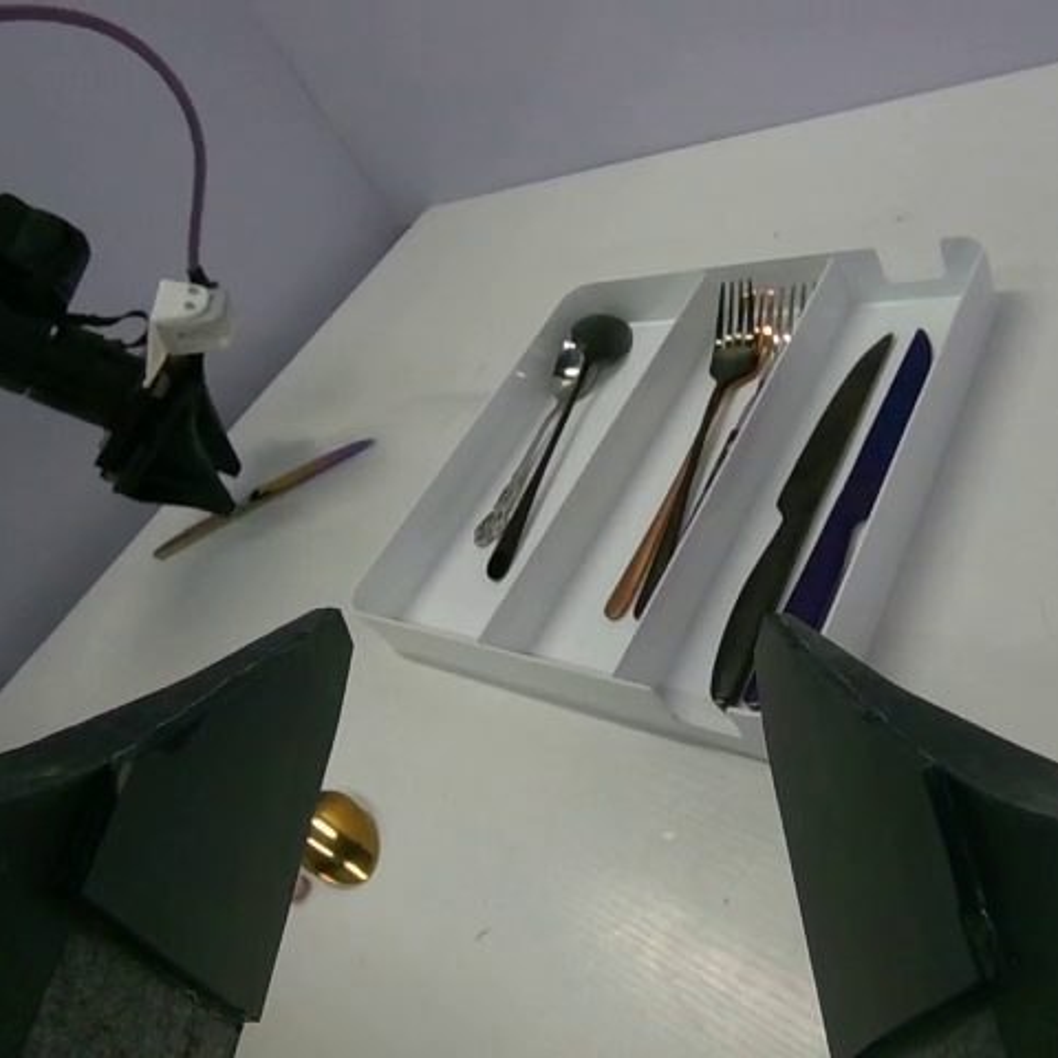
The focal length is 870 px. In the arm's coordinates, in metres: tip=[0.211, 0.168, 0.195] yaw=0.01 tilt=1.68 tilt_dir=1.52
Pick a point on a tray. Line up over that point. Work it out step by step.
Tray: at (530, 633)
Where the gripper would land: (867, 977)
Offset right in the picture ≈ -0.120 m
Offset up in the picture ≈ 0.172 m
Picture right, in the arm's axes = (cos(yaw), sin(yaw)) = (cos(0.01), sin(0.01)) = (1.000, 0.010)
Picture up, in the arm's axes = (-sin(yaw), cos(yaw)) = (-0.010, 1.000)
Move = offset right × picture right + offset up × picture up = -0.120 × (1.000, 0.010) + 0.172 × (-0.010, 1.000) = (-0.122, 0.171) m
Target = tip + move = (0.211, 0.168) + (-0.122, 0.171) = (0.089, 0.339) m
Distance to move = √((-0.122)² + 0.171²) = 0.210 m
Lined up already (within 0.02 m)? 0.210 ≥ 0.02, so no
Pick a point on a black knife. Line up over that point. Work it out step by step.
Black knife: at (818, 461)
Where the gripper would land: (867, 977)
Offset right in the picture ≈ 0.031 m (measured in the arm's xy plane; from this camera angle, the point appears left of the landing spot)
Offset up in the picture ≈ 0.216 m
Picture right, in the arm's axes = (cos(yaw), sin(yaw)) = (cos(0.01), sin(0.01)) = (1.000, 0.010)
Picture up, in the arm's axes = (-sin(yaw), cos(yaw)) = (-0.010, 1.000)
Move = offset right × picture right + offset up × picture up = 0.031 × (1.000, 0.010) + 0.216 × (-0.010, 1.000) = (0.029, 0.216) m
Target = tip + move = (0.211, 0.168) + (0.029, 0.216) = (0.240, 0.384) m
Distance to move = √(0.029² + 0.216²) = 0.218 m
Lined up already (within 0.02 m)? 0.218 ≥ 0.02, so no
